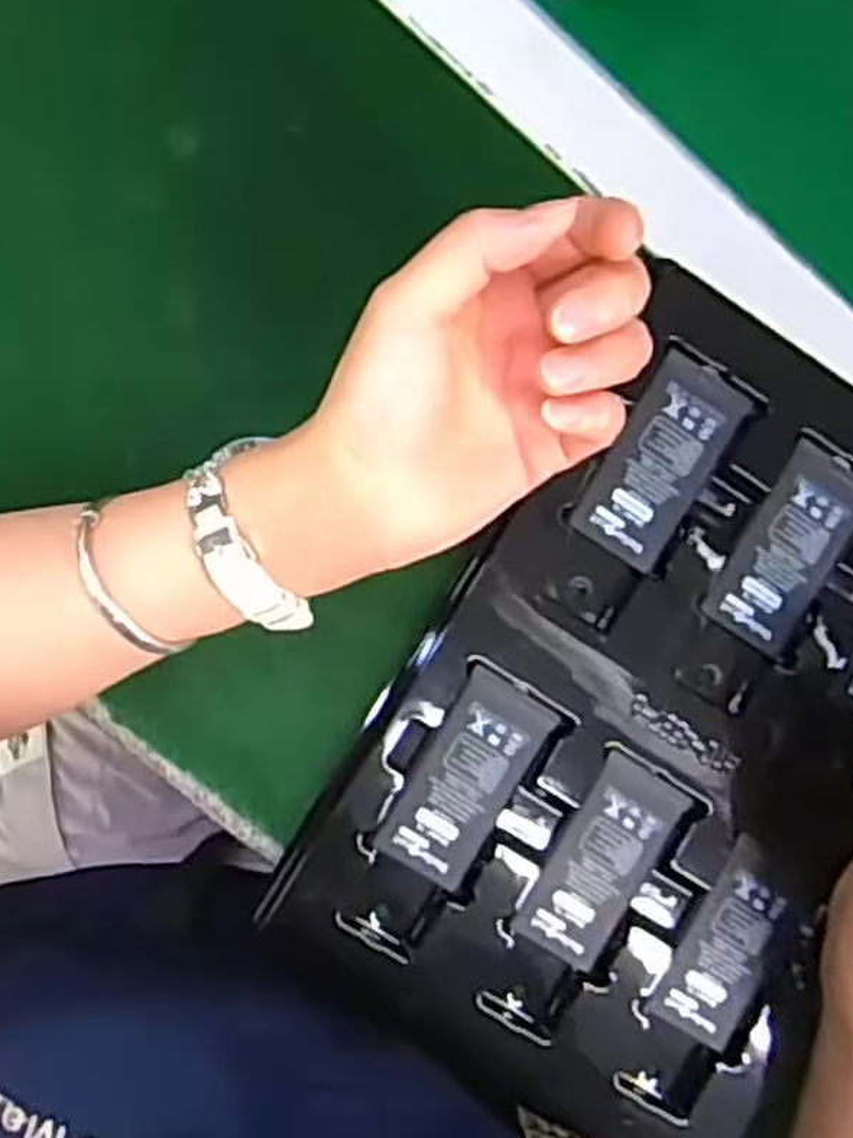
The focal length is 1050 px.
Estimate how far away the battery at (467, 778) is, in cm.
43.4
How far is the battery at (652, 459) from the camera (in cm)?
44.2
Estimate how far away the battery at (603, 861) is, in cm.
44.4
